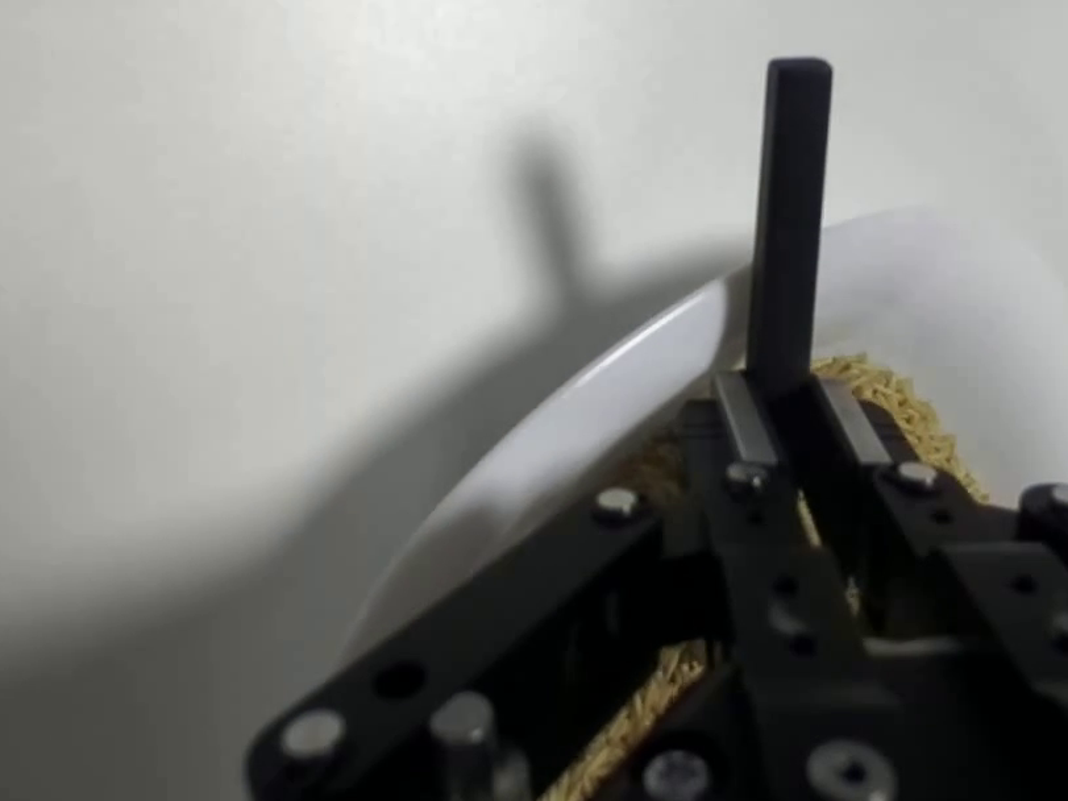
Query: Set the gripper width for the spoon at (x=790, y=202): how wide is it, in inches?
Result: I'd put it at 0.4 in.
